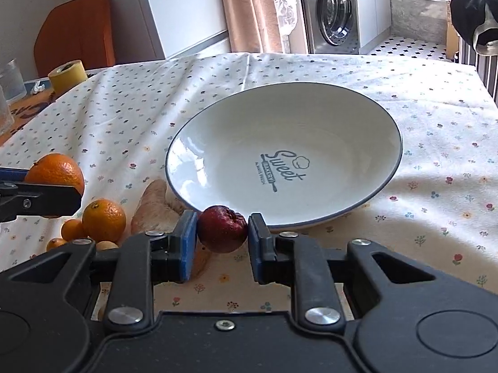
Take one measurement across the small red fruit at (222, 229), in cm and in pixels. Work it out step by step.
Physical size: about 1.9 cm
Endpoints: (222, 206), (222, 253)
Size in the image = 253 - 206 = 47 px
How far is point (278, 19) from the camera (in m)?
1.465
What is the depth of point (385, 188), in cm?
25.6
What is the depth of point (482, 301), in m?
0.049
